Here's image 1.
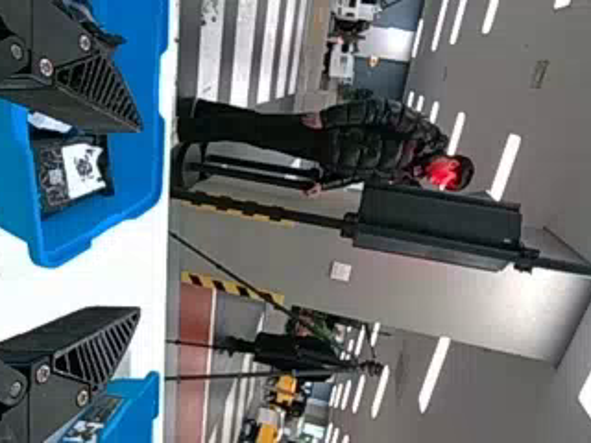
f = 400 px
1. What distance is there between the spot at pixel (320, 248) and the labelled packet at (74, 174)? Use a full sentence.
From the spot at pixel (320, 248) to the labelled packet at (74, 174) it is 2.38 metres.
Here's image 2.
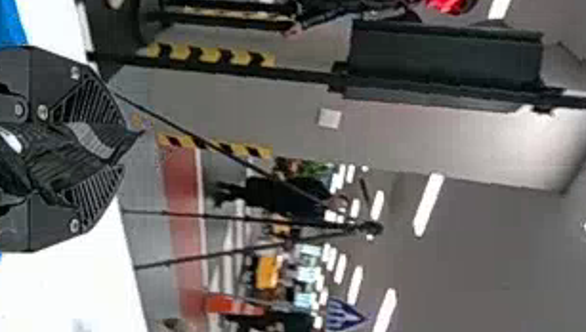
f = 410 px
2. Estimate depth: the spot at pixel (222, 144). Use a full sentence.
The spot at pixel (222, 144) lies at roughly 2.83 metres from the camera.
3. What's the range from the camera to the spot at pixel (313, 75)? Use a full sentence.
The spot at pixel (313, 75) lies at roughly 1.62 metres from the camera.
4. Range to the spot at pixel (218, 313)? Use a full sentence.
The scene depth at the spot at pixel (218, 313) is 5.30 metres.
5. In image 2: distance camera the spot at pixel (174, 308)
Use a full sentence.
The camera is separated from the spot at pixel (174, 308) by 3.90 metres.
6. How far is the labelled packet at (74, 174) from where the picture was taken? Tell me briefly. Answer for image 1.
The labelled packet at (74, 174) sits 0.43 metres from the camera.
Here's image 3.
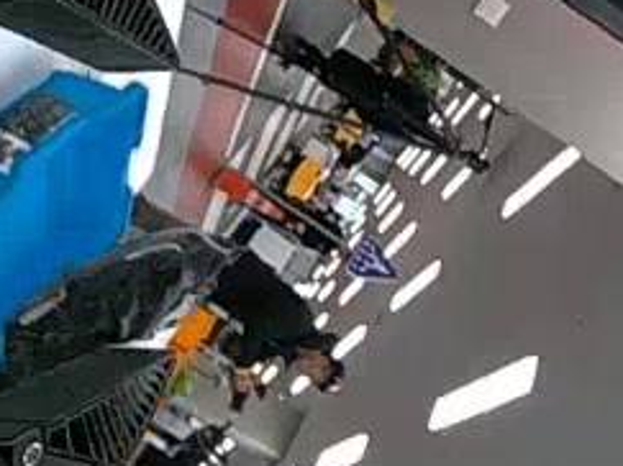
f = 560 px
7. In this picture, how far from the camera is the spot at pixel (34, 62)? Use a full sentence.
The camera is separated from the spot at pixel (34, 62) by 0.52 metres.
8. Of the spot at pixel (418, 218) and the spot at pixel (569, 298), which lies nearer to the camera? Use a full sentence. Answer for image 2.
Checking the spot at pixel (418, 218) against the spot at pixel (569, 298), the one with less depth is the spot at pixel (569, 298).
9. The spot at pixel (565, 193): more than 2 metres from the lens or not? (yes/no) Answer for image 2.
Yes
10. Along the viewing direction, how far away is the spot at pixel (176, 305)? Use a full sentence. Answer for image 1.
The spot at pixel (176, 305) has a depth from the camera of 3.01 metres.
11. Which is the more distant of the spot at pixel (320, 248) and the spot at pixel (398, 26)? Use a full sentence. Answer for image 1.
Between the spot at pixel (398, 26) and the spot at pixel (320, 248), the one that lies farther from the camera is the spot at pixel (398, 26).
